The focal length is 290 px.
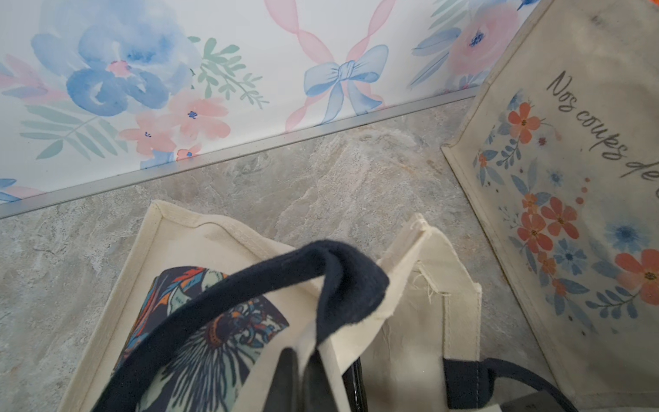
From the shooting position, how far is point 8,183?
33.9cm

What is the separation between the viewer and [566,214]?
317 millimetres

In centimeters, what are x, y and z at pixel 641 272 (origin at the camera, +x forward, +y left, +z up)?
(27.2, -25.5, -5.0)

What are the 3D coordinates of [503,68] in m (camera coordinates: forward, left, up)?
(0.365, -0.204, 0.154)

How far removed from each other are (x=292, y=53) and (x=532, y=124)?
0.293m

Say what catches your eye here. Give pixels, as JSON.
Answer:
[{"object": "navy handle", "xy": [231, 303]}]

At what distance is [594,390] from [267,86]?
0.485 metres

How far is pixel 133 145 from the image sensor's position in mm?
380

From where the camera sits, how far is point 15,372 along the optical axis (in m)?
0.264

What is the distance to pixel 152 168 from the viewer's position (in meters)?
0.411

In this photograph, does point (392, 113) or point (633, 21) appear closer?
point (633, 21)

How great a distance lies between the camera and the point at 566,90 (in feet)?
0.968

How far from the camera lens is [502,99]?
37.1cm

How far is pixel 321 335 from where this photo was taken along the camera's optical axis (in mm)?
89

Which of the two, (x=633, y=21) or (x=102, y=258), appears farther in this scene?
(x=102, y=258)

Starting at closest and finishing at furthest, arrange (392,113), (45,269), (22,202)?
1. (45,269)
2. (22,202)
3. (392,113)

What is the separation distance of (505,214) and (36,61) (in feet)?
1.820

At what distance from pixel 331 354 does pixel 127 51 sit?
361 millimetres
